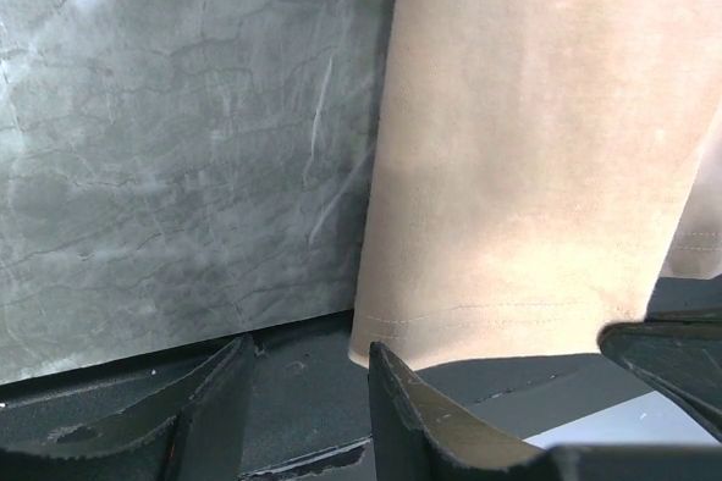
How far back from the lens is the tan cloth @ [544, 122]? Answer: Somewhere near 5.2 inches.
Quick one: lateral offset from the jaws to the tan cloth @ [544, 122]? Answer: Just about 2.6 inches to the right.
